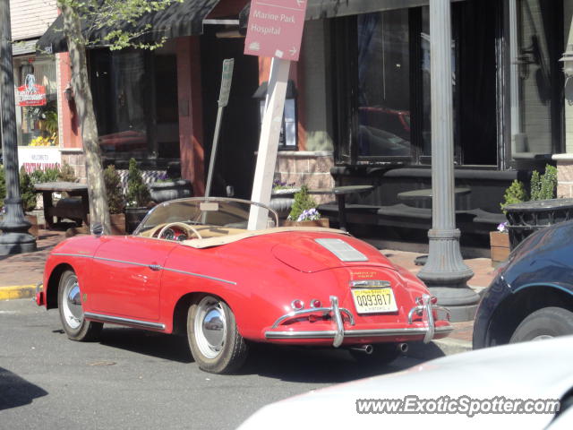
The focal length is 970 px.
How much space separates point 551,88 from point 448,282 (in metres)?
4.24

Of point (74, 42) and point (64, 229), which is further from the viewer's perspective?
point (64, 229)

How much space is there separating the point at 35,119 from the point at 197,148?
7.04 m

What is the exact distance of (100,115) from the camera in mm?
21125

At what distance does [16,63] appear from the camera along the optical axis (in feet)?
78.0

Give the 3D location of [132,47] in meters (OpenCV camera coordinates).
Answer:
(-3.13, -3.41, 19.59)

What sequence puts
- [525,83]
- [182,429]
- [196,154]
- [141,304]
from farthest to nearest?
[196,154] → [525,83] → [141,304] → [182,429]

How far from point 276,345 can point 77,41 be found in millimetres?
6748

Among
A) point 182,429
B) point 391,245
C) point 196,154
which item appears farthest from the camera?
point 196,154

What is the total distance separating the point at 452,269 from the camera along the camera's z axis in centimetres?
869

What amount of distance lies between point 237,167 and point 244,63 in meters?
2.08

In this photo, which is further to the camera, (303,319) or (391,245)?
(391,245)

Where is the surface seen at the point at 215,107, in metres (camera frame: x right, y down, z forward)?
(-1.36, -2.05, 18.48)

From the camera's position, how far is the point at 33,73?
76.5 ft

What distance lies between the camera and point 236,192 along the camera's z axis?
19125 millimetres

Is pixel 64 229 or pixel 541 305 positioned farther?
pixel 64 229

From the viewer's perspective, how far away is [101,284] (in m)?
8.12

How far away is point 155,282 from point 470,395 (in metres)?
5.19

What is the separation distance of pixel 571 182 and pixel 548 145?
0.57 m

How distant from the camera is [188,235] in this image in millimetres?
8117

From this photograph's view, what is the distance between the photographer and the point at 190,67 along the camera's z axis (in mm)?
18094

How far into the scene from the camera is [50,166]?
74.3 feet

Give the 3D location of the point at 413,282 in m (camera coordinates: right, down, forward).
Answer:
(0.95, 0.51, 7.24)
